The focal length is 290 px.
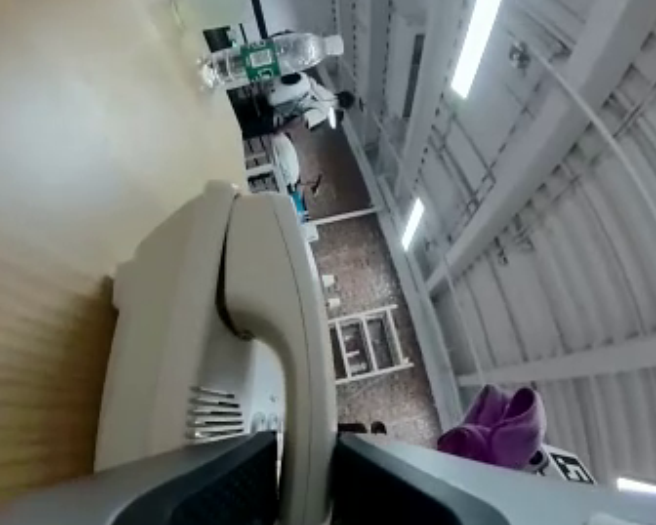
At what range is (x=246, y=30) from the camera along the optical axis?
292.8 centimetres

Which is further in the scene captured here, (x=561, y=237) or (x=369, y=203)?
(x=369, y=203)

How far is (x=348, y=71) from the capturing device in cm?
538.9

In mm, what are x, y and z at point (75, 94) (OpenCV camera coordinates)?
(-128, -92, 113)

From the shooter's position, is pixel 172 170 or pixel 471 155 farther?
pixel 471 155

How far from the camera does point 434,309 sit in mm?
4763

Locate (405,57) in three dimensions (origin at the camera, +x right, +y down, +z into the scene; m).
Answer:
(1.093, -2.846, 3.679)

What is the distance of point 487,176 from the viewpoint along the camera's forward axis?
3.12 metres

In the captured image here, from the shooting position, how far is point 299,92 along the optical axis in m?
2.46

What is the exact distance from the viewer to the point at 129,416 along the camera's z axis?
72mm

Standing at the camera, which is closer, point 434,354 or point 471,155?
point 471,155

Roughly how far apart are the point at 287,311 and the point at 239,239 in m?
0.04

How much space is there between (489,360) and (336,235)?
3.14 m

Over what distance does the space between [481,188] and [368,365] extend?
10.080 feet

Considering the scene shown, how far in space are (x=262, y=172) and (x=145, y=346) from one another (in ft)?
10.36

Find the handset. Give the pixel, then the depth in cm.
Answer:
(272, 330), 9.9 cm

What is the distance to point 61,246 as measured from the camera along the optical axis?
9.3 centimetres

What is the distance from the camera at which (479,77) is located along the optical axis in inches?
106.52
